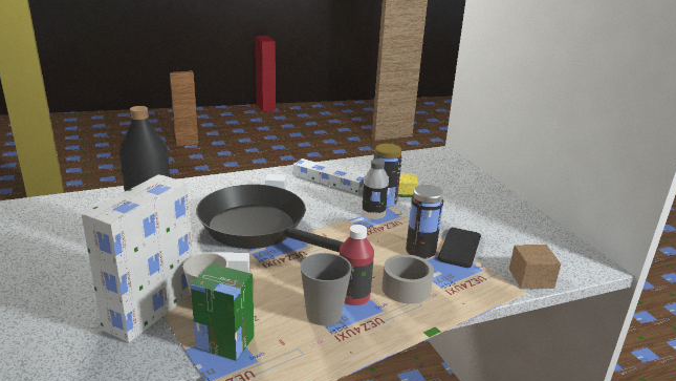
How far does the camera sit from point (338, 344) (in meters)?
1.00

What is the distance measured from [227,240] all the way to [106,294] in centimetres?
32.9

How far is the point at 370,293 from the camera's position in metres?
1.12

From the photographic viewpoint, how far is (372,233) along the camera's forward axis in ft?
4.40

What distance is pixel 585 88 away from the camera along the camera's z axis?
1.31 m

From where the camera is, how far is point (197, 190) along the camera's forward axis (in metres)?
1.49

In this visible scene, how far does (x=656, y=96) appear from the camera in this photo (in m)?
1.15

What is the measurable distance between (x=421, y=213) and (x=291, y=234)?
267mm

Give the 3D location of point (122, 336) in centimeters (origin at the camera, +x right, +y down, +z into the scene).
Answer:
(-35.7, 24.1, 98.2)

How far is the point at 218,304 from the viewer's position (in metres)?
0.92

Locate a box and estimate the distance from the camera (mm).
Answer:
[139,254], 953 mm

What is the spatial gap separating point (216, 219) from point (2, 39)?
1.67 m

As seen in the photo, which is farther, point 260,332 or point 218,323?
point 260,332

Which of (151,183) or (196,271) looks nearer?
(151,183)

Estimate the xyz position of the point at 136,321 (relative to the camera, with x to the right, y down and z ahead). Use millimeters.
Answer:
(-334, 217, 985)

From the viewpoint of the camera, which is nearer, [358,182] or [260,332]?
[260,332]

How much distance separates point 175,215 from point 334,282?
290mm

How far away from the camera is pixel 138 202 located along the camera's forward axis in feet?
3.11
